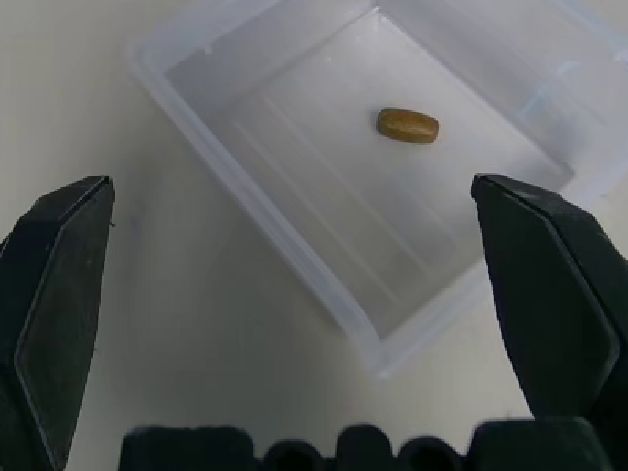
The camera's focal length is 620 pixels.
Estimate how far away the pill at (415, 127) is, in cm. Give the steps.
True size ~ 2.0 cm
Edge pixels: (375, 120), (439, 132)
Apparent size = sqrt((439 - 375)**2 + (132 - 120)**2) = 65 px
Depth = focal length * true size / apparent size = 620 * 2.0 / 65 = 19.1 cm
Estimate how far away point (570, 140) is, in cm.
19.4
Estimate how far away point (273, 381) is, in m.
0.17
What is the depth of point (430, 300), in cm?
17.4
